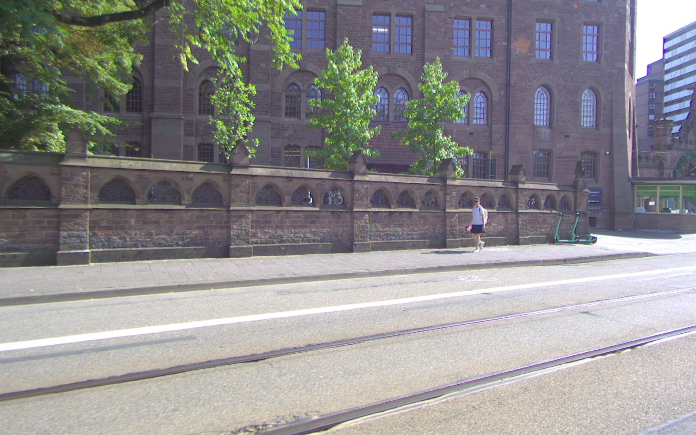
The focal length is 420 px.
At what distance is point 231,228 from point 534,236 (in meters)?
11.6

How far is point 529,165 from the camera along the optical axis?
84.3ft

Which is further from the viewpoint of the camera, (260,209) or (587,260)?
(587,260)

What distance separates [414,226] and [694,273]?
6983 mm

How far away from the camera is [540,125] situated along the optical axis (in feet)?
84.2

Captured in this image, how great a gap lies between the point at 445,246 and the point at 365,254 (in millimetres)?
3533

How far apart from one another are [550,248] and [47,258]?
13991 millimetres

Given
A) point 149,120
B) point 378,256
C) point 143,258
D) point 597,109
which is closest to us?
point 143,258

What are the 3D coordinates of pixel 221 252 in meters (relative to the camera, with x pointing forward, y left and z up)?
(10.29, 3.07, -0.81)

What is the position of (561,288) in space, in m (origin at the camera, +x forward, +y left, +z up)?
(7.71, -3.86, -1.24)

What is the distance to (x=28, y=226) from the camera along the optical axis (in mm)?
8526

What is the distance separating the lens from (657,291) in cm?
763

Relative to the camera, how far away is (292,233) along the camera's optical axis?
11.4 meters

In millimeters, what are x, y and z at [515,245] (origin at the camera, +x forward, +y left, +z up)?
(14307, -5635, -904)

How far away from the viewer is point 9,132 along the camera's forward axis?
1360cm

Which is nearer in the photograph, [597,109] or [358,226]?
[358,226]

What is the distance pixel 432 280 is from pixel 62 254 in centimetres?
757

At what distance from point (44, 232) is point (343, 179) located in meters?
7.12

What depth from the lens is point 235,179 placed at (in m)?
10.5

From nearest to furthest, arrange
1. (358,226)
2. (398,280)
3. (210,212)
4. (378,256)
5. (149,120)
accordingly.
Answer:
1. (398,280)
2. (210,212)
3. (378,256)
4. (358,226)
5. (149,120)

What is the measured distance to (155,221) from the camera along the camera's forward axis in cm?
967

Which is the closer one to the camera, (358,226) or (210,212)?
(210,212)

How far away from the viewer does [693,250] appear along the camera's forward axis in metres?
15.9
